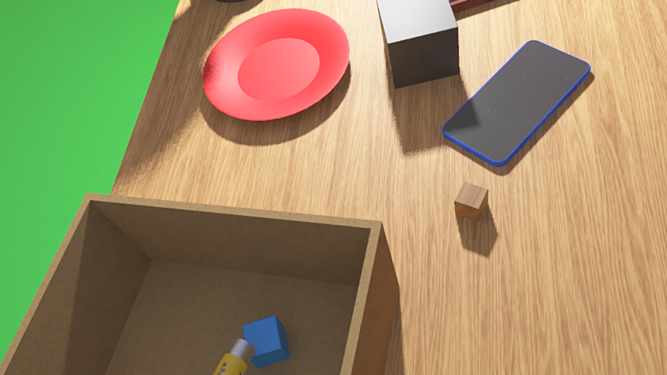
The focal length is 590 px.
- How far are the cube at x=267, y=341 and the plate at x=276, y=64 from each other? Give it in m. Roughly is fine. Digits only.
= 0.36
- Compare the depth of the box at x=419, y=40 and the cube at x=267, y=341; which is closer to the camera?
= cube
- Could you tell me how far apart the phone at x=515, y=102 and pixel x=59, y=225 really are? Give it in m. Roughly is fine. Digits only.
= 1.50
